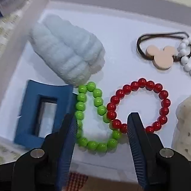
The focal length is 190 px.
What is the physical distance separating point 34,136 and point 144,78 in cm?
13.0

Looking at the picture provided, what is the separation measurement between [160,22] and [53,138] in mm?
213

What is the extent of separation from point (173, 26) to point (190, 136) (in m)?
0.155

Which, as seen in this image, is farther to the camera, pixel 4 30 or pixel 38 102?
pixel 4 30

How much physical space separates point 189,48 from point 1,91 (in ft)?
0.778

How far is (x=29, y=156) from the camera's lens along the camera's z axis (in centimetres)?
8.0

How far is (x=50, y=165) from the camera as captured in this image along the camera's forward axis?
0.261 feet

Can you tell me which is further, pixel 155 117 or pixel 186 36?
pixel 186 36

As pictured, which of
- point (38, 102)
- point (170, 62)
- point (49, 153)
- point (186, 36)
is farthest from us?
point (186, 36)

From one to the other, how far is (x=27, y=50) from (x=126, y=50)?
124 millimetres

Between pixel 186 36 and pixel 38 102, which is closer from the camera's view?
pixel 38 102

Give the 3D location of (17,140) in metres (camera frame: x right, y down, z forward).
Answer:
(-0.069, 0.042, 0.153)

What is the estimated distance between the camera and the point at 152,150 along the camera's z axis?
83 mm

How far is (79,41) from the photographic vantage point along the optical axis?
172 mm

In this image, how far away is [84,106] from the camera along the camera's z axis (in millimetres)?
186

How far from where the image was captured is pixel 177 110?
18.7 cm

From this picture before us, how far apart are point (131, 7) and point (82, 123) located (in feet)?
0.546

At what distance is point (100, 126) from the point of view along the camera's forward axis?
185 millimetres

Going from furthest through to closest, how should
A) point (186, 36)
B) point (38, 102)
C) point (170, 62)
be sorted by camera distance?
point (186, 36) → point (170, 62) → point (38, 102)

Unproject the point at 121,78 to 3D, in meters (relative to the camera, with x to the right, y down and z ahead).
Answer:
(0.029, -0.018, 0.202)

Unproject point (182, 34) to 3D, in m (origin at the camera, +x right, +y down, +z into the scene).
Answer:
(0.117, -0.080, 0.220)

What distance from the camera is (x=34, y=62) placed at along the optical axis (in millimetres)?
210

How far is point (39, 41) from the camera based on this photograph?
0.178 meters
